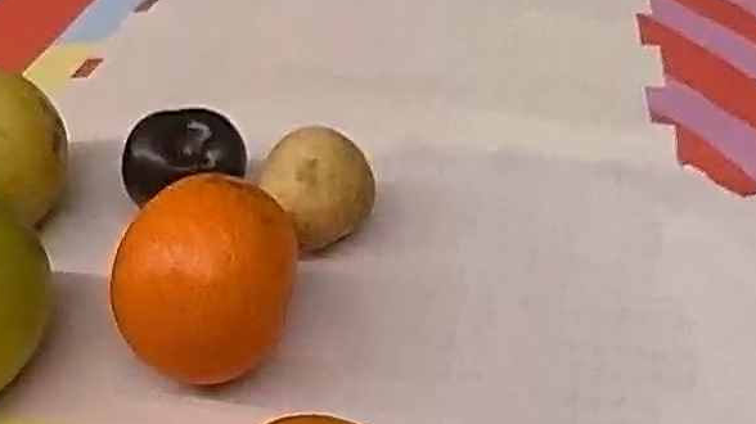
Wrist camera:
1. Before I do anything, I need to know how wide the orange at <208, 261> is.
Maybe 1.3 inches.
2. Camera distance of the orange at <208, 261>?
5.3 inches.
